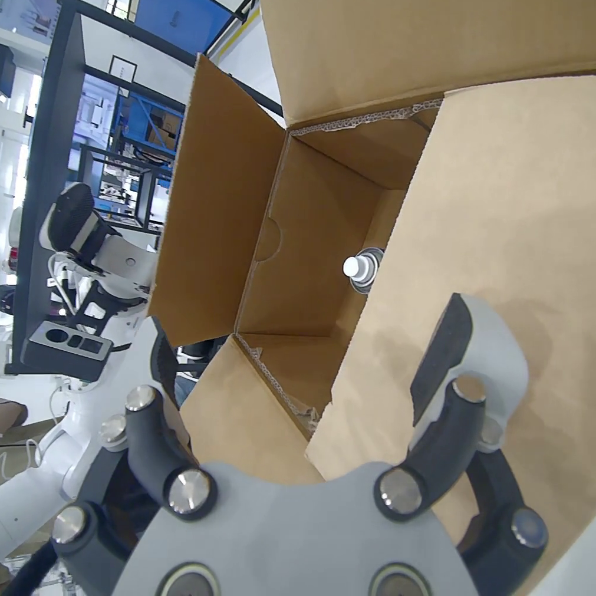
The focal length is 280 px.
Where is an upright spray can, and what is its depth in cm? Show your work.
Position in the image: (356, 267)
Edge pixels: (353, 287), (367, 248)
Size in the image = √((367 − 353)² + (287 − 248)²) = 41 px
True size ≈ 3.6 cm
Depth = focal length × true size ÷ size in the image = 280 × 3.6 ÷ 41 = 24.6 cm
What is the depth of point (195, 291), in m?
0.290
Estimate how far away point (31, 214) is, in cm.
54.7
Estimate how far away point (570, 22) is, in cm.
9.2
